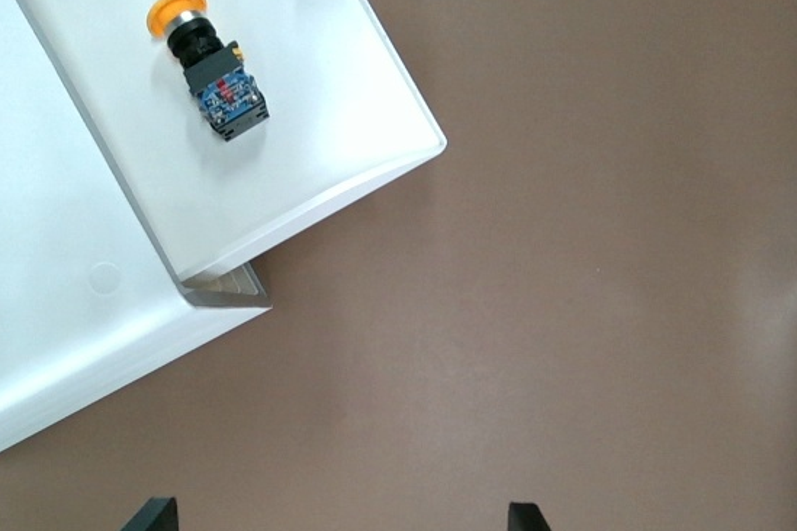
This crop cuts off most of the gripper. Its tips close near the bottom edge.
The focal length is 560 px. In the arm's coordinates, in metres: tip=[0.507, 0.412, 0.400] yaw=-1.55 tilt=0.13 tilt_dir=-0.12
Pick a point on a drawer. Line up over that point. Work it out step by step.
Drawer: at (308, 121)
Going straight down, the gripper lands at: (364, 375)
Offset right in the picture ≈ -0.030 m
Offset up in the picture ≈ 0.183 m
Picture right, in the arm's axes = (cos(yaw), sin(yaw)) = (cos(-1.55), sin(-1.55)) = (0.021, -1.000)
Picture up, in the arm's axes = (-sin(yaw), cos(yaw)) = (1.000, 0.021)
Move = offset right · picture right + offset up · picture up = -0.030 · (0.021, -1.000) + 0.183 · (1.000, 0.021) = (0.182, 0.034) m
Target = tip + move = (0.507, 0.412) + (0.182, 0.034) = (0.689, 0.446) m
Distance to move = √(0.182² + 0.034²) = 0.185 m
Already lined up (within 0.02 m)? 0.185 ≥ 0.02, so no
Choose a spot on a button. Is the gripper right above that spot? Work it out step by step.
Button: at (208, 71)
Going straight down, the gripper lands at: (364, 375)
Offset right in the picture ≈ -0.085 m
Offset up in the picture ≈ 0.202 m
Picture right, in the arm's axes = (cos(yaw), sin(yaw)) = (cos(-1.55), sin(-1.55)) = (0.021, -1.000)
Picture up, in the arm's axes = (-sin(yaw), cos(yaw)) = (1.000, 0.021)
Move = offset right · picture right + offset up · picture up = -0.085 · (0.021, -1.000) + 0.202 · (1.000, 0.021) = (0.200, 0.089) m
Target = tip + move = (0.507, 0.412) + (0.200, 0.089) = (0.707, 0.501) m
Distance to move = √(0.200² + 0.089²) = 0.219 m
Lined up (within 0.02 m)? 0.219 ≥ 0.02, so no
